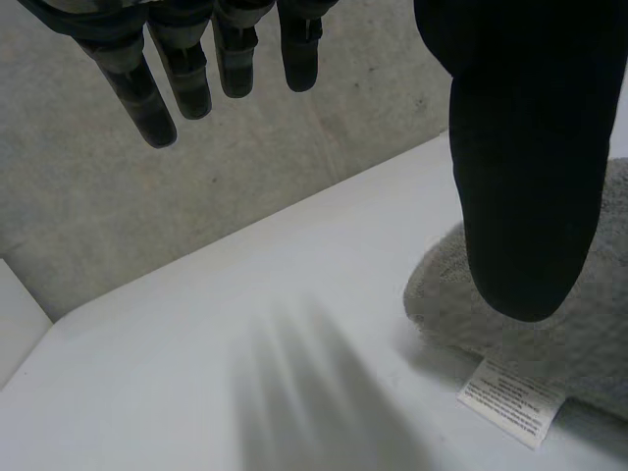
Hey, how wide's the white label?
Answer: 4.2 cm
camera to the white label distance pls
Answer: 18.8 cm
